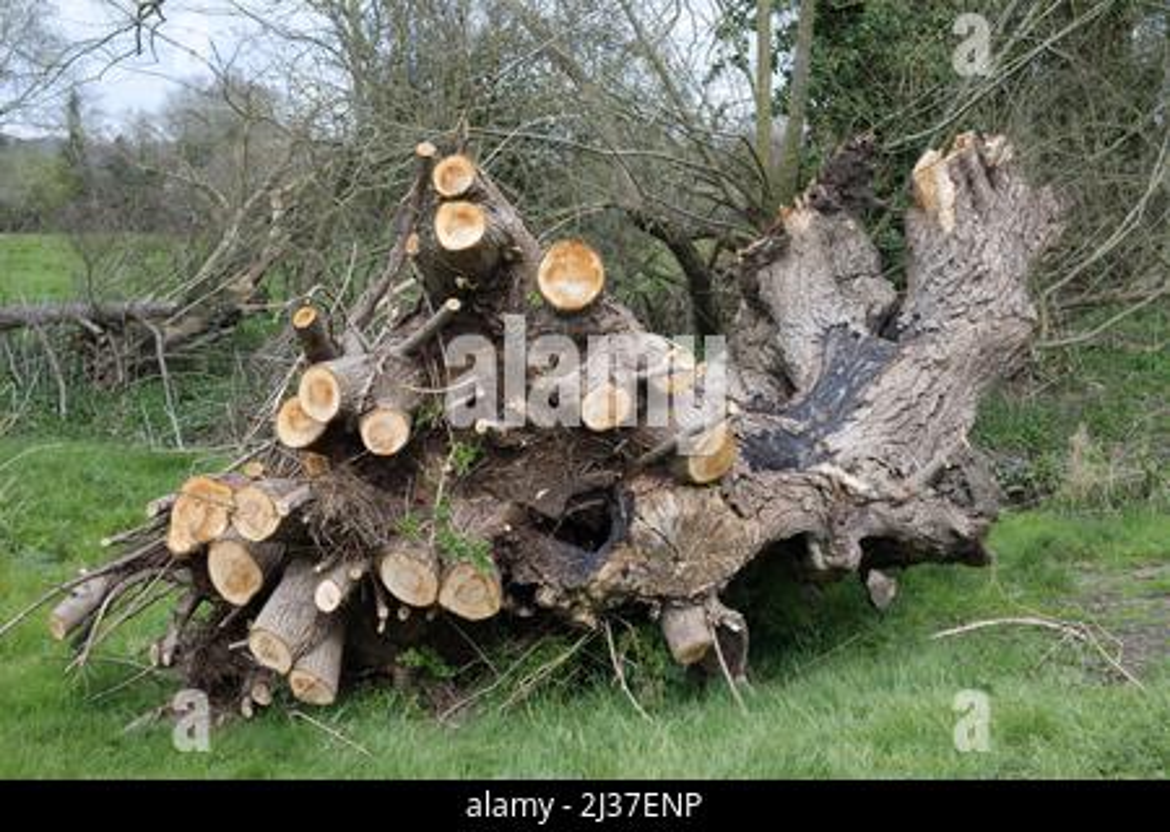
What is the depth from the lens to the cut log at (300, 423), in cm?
553.5
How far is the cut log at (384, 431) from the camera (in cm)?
558.6
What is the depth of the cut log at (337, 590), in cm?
546.9
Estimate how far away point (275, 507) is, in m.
5.430
